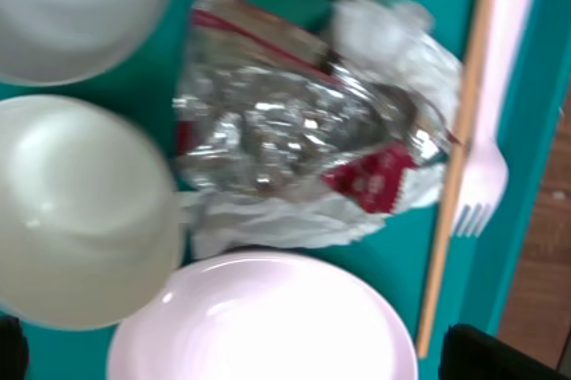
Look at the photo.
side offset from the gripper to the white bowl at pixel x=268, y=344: 2.1 cm right
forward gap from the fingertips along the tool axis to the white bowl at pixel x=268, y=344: 13.3 cm
